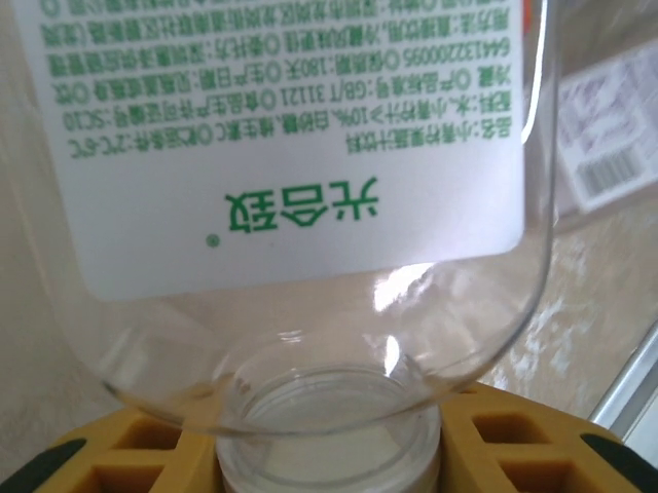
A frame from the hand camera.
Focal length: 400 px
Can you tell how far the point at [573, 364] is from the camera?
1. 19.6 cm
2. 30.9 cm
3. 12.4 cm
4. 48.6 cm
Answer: 1
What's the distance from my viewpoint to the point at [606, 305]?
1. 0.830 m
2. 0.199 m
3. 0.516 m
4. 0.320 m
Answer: 2
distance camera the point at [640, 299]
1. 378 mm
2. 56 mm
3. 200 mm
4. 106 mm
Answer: 3
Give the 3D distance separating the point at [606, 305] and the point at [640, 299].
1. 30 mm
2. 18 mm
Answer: 2
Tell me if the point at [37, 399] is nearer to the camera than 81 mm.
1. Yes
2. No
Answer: 2
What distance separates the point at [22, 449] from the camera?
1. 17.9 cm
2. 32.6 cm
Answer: 1
